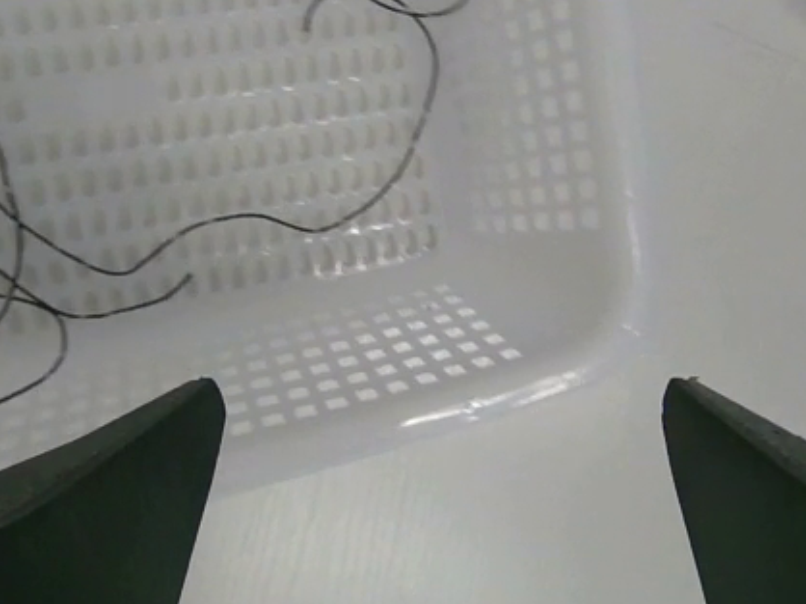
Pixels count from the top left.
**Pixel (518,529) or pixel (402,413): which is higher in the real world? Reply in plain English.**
It's pixel (402,413).

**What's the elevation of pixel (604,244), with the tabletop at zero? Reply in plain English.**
It's 0.095 metres up.

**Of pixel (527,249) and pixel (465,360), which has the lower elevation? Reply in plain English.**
Pixel (527,249) is lower.

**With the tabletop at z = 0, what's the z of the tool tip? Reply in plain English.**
I'd estimate 0.191 metres.

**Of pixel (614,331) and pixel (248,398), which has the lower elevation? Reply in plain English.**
It's pixel (248,398).

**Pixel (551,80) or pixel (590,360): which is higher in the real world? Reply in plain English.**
Pixel (590,360) is higher.

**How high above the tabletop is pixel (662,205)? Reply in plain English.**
Its height is 0.000 metres.

